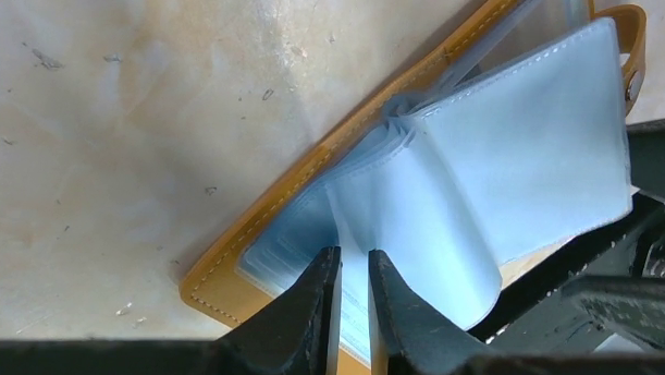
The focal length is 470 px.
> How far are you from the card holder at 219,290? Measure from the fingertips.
About 41 millimeters from the card holder at 219,290.
